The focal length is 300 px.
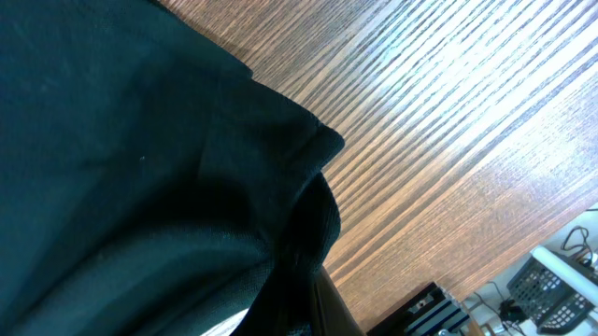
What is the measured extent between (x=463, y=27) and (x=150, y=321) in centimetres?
28.9

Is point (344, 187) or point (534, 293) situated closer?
point (344, 187)

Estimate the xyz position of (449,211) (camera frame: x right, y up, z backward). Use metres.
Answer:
(0.127, -0.037, -0.249)

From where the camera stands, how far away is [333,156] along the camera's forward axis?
19.0cm

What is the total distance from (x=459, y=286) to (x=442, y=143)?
172 mm

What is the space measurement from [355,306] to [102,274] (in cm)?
21.0

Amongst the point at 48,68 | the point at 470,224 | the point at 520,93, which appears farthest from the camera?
the point at 470,224

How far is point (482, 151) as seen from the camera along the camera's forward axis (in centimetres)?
22.6

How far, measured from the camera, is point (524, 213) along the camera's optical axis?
0.885 feet

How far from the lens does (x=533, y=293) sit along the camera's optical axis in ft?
5.439

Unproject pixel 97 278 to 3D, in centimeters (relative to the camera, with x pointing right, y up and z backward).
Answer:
(-13.1, -7.4, -19.8)

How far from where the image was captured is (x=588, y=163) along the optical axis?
10.08 inches

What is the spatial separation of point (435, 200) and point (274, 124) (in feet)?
0.483

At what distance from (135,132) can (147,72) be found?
0.034 m

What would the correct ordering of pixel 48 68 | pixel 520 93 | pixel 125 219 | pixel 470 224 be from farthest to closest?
pixel 470 224
pixel 520 93
pixel 125 219
pixel 48 68

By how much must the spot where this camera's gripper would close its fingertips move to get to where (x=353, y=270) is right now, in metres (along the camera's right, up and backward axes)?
(0.049, -0.053, -0.163)

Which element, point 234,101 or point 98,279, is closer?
point 234,101

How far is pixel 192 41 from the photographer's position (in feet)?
0.498

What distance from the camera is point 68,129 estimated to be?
0.159m

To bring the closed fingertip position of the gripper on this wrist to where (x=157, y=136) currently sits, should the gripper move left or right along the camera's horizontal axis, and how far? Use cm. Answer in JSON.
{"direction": "left", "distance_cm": 7.9}

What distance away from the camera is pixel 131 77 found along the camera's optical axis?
0.509ft

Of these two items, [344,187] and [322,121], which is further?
[344,187]

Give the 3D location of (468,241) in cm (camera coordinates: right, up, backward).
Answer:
(15.5, -6.7, -27.2)

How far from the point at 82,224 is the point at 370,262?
213mm

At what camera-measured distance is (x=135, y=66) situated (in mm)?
153

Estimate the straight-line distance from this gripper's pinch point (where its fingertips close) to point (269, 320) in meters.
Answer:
0.037

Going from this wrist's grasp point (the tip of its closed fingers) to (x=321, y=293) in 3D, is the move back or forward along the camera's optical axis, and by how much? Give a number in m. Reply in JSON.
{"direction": "back", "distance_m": 0.025}
